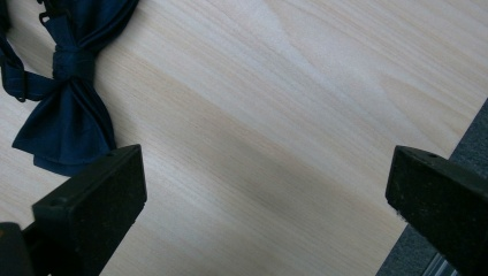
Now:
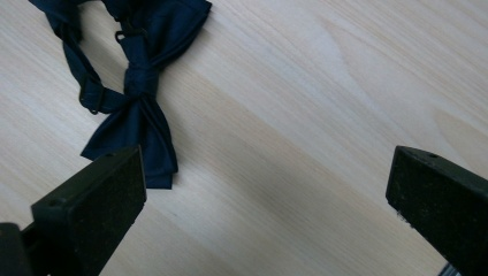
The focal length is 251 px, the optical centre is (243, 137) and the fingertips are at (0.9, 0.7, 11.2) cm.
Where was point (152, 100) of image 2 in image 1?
[86, 85]
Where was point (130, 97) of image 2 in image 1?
[59, 81]
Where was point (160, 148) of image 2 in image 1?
[97, 135]
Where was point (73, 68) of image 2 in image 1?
out of view
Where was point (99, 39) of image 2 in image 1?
[30, 27]
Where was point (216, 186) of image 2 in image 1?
[171, 174]
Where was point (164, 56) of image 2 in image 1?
[93, 37]
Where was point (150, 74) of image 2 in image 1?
[80, 56]
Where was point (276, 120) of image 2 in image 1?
[220, 97]
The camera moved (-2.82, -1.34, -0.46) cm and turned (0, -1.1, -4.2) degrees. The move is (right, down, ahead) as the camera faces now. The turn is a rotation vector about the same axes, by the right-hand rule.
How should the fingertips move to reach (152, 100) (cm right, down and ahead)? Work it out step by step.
In image 1: (86, 85)
Lens distortion: small
Without the rotation = (86, 85) rotated by (0, 1.1, 4.2) degrees = (97, 75)
Shift in x = 97 - 152 = -55 px
Pixels from centre = 97 - 243 = -146 px
Depth = (focal length * move right - pixels from centre * move ahead) / shift = (251 * (-2.82) - (-146) * (-0.46)) / (-55) = (-707.82 - 67.16) / (-55) = -774.98 / (-55) = 14.1 cm
Right of the camera = (x - centre x) * depth / focal length = (152 - 243) * 14.1 / 251 = -5.1 cm
Down from the camera = (y - centre y) * depth / focal length = (100 - 137) * 14.1 / 251 = -2.1 cm
From the fingertips = (right, down, depth) - fingertips = (-5.1, -2.1, 14.1) - (0.9, 0.7, 11.2) = (-6.0, -2.8, 2.9) cm
Between the fingers? no
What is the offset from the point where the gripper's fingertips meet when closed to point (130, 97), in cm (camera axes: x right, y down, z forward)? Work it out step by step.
In image 1: (59, 81)
Lens distortion: small
Without the rotation = (59, 81) rotated by (0, 1.1, 4.2) degrees = (71, 69)
Shift in x = 71 - 130 = -59 px
Pixels from centre = 71 - 243 = -172 px
Depth = (focal length * move right - pixels from centre * move ahead) / shift = (251 * (-2.82) - (-172) * (-0.46)) / (-59) = (-707.82 - 79.12) / (-59) = -786.94 / (-59) = 13.3 cm
Right of the camera = (x - centre x) * depth / focal length = (130 - 243) * 13.3 / 251 = -6.0 cm
Down from the camera = (y - centre y) * depth / focal length = (97 - 137) * 13.3 / 251 = -2.1 cm
From the fingertips = (right, down, depth) - fingertips = (-6.0, -2.1, 13.3) - (0.9, 0.7, 11.2) = (-6.9, -2.8, 2.1) cm
Between the fingers? no
